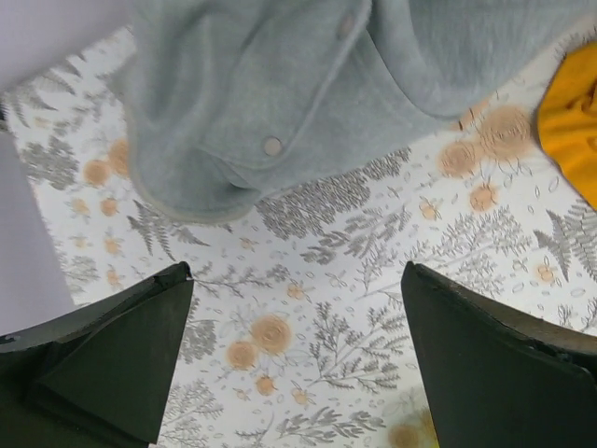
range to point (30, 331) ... 0.081 meters
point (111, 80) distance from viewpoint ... 0.379 meters
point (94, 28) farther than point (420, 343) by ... 0.240 meters
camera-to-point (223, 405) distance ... 0.386 meters
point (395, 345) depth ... 0.339 meters
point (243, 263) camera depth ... 0.365 meters
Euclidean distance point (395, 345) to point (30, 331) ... 0.309 meters
